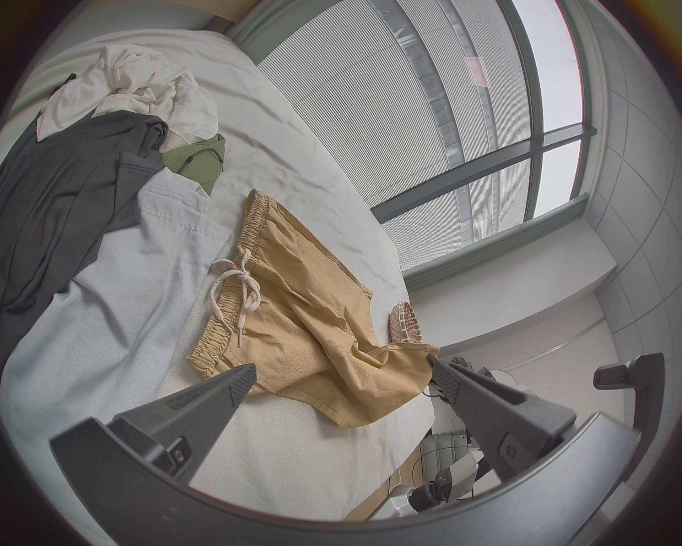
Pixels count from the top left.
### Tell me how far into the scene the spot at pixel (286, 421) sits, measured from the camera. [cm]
Maybe 21.5 cm.

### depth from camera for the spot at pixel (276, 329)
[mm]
Close to 237 mm.

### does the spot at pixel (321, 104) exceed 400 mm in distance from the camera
yes

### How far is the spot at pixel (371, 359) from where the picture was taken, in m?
Depth: 0.322 m.

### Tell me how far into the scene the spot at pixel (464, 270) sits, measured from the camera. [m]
About 1.915 m from the camera.

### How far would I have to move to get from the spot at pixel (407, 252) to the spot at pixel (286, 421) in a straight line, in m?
Approximately 1.847 m.

